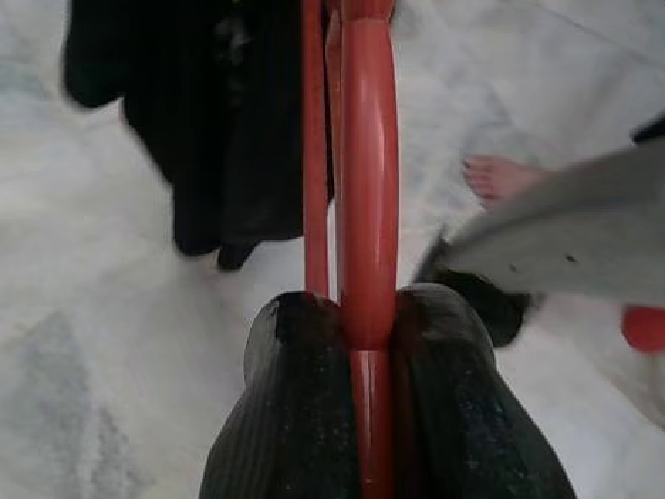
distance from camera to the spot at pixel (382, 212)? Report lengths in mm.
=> 87mm.
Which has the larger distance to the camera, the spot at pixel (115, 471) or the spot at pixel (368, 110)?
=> The spot at pixel (115, 471).
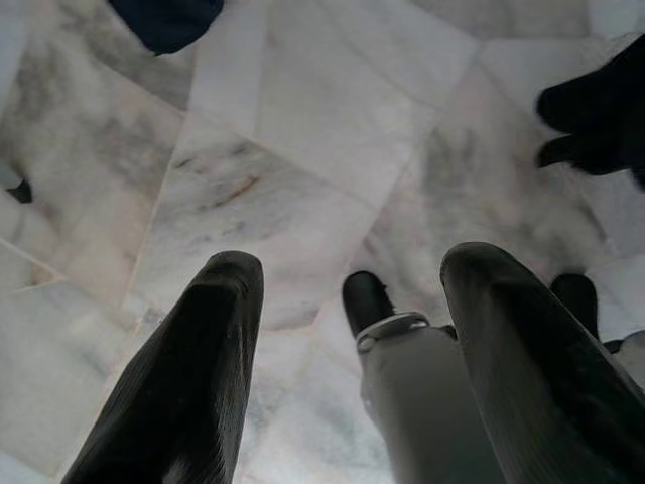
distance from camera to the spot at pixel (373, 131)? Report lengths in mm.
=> 628mm.
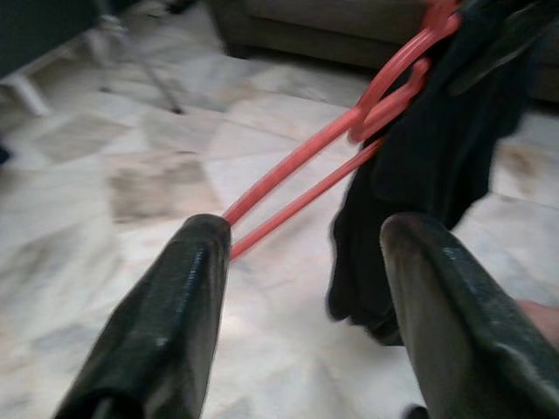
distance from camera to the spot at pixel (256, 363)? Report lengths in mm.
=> 778mm.
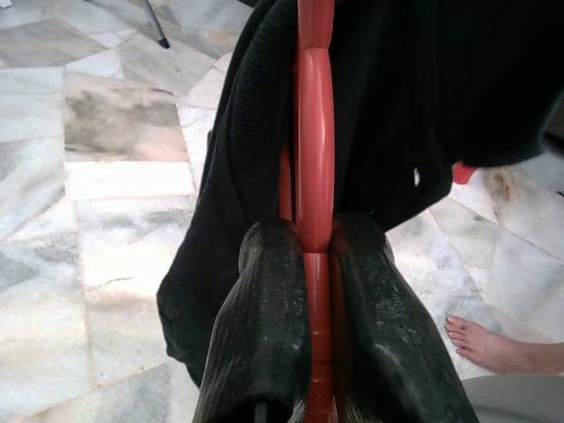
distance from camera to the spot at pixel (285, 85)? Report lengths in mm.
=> 99mm.
